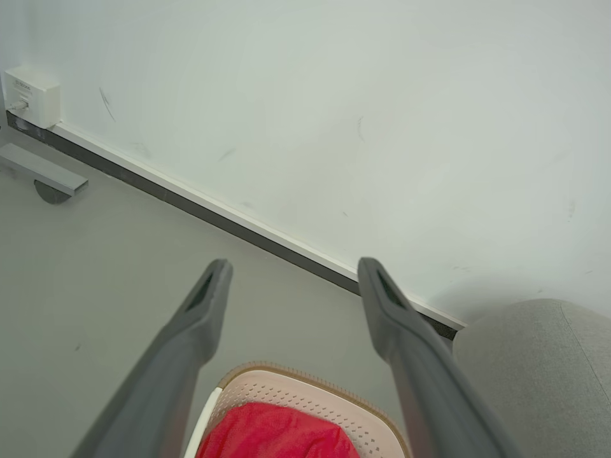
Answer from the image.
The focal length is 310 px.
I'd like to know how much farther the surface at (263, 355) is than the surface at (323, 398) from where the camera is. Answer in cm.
13.6 cm
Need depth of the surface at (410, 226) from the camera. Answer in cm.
64.5 cm
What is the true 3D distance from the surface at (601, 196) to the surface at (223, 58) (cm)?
67.7 cm
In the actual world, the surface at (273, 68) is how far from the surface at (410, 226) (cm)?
39.3 cm
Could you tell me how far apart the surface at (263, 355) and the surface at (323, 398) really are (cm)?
16.8 cm
